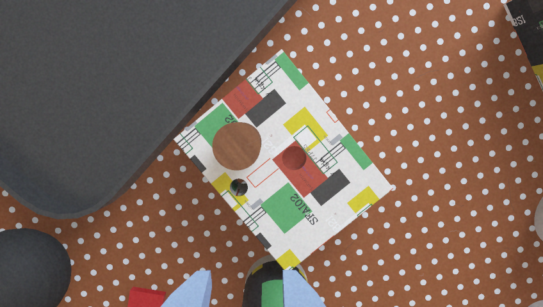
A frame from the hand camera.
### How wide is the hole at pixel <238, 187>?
about 12 millimeters

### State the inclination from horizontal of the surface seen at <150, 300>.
about 0°

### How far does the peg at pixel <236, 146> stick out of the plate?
about 42 millimeters

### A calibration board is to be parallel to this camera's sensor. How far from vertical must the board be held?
about 85°

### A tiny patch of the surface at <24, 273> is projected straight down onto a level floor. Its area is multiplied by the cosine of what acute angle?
about 50°

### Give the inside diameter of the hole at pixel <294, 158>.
about 16 millimeters

